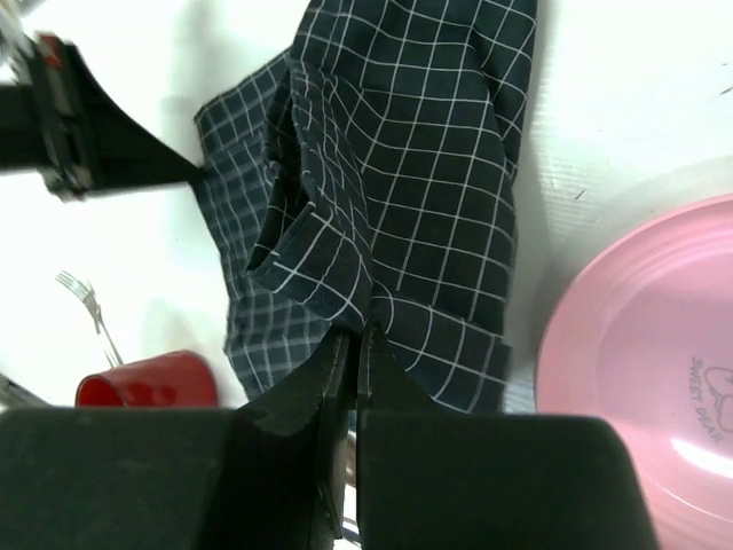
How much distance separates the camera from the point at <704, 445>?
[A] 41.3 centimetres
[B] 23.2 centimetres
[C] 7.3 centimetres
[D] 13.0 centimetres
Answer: [B] 23.2 centimetres
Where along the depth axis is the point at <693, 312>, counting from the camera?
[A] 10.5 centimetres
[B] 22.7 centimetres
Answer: [B] 22.7 centimetres
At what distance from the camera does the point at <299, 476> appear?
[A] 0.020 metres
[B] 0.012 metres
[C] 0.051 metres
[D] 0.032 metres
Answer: [C] 0.051 metres
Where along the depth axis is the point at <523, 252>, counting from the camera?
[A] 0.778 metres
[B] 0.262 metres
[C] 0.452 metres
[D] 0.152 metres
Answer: [B] 0.262 metres
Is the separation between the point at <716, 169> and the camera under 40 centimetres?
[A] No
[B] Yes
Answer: [B] Yes
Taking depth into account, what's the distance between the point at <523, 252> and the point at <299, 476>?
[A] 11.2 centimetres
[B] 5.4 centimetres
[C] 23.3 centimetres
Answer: [C] 23.3 centimetres
